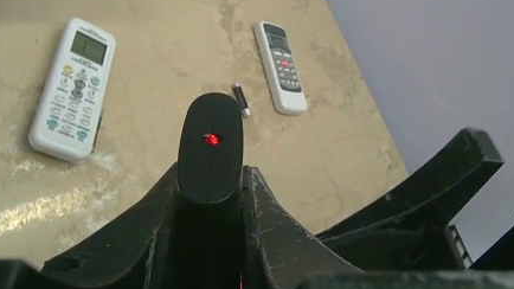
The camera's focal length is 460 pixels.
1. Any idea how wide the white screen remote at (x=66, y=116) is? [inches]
about 1.8 inches
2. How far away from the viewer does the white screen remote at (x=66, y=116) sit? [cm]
about 36.8 centimetres
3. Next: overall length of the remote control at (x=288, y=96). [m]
about 0.133 metres
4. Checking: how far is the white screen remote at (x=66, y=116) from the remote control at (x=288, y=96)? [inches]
about 12.2 inches
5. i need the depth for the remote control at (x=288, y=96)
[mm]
about 602 millimetres
